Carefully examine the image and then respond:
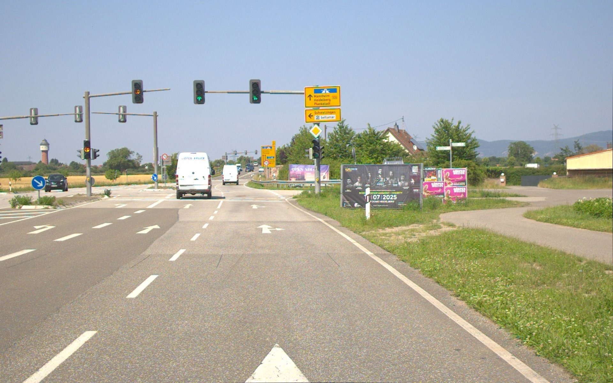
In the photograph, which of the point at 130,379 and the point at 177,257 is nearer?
the point at 130,379

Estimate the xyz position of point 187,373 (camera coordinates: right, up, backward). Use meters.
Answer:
(-0.89, -1.41, -8.37)

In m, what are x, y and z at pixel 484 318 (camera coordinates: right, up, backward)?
(1.89, -1.37, -11.48)

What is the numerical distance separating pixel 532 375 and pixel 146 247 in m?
15.8

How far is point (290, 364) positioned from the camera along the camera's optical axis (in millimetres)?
8673

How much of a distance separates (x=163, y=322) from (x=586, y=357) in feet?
14.8

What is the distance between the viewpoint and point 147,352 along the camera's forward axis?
9.38 m

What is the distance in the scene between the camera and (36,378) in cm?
813

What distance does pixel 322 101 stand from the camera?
207 ft

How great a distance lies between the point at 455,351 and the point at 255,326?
2328 millimetres

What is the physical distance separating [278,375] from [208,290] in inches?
246

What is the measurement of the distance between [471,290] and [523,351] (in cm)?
427

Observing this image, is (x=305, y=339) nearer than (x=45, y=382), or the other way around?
(x=45, y=382)

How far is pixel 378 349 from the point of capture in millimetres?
9508

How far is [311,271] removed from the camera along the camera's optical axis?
56.6 feet

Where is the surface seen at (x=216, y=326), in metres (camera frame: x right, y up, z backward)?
(-0.88, -1.38, -10.93)

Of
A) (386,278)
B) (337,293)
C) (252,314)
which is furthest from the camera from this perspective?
(386,278)

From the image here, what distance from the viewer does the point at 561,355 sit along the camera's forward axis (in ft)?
28.6

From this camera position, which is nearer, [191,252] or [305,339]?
[305,339]

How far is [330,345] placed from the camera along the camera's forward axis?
9678mm

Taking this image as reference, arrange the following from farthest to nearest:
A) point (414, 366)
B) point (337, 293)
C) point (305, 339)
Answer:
point (337, 293)
point (305, 339)
point (414, 366)

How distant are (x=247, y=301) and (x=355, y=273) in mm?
4037

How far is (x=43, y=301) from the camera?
1298 cm
